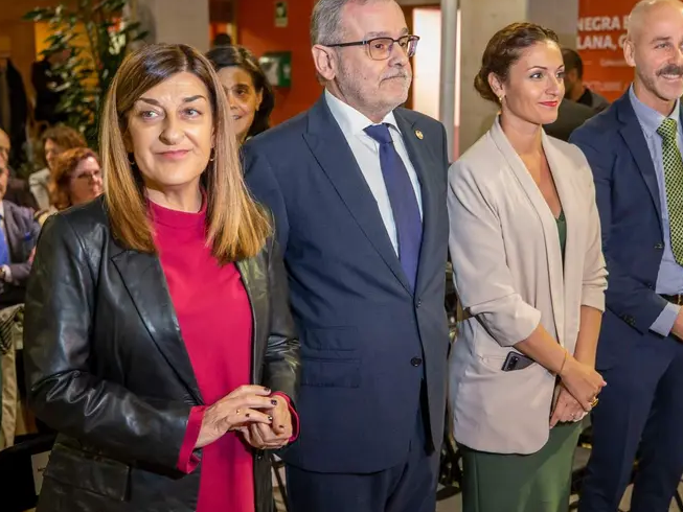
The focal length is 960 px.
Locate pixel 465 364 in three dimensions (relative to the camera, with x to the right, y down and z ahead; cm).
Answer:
(34, 29, 260)

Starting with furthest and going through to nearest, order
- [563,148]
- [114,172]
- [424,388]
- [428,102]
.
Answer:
[428,102] → [563,148] → [424,388] → [114,172]

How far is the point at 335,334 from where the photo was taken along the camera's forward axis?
2.16 meters

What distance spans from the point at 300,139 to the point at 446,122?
1.71 metres

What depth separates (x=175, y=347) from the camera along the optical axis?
1822 mm

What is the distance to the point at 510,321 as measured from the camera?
245 centimetres

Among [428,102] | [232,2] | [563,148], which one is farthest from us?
[232,2]

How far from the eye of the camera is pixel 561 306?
2551 mm

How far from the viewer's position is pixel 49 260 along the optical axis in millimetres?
1795

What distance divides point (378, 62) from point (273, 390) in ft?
2.60

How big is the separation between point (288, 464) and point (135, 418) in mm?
614

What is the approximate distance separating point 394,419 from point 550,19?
406 centimetres

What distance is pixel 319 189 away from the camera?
2.19 metres

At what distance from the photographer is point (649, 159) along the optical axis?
2.84 m

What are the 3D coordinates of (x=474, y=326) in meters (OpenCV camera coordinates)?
(0.36, 0.19, 2.57)

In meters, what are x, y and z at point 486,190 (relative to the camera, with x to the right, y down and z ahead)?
(0.38, -0.17, 2.48)

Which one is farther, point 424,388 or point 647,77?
point 647,77

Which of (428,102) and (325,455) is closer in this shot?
(325,455)

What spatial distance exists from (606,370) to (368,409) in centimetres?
100

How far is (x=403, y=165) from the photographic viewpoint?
7.60ft

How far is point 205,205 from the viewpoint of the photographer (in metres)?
1.98

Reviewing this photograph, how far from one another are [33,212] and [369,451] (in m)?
3.09
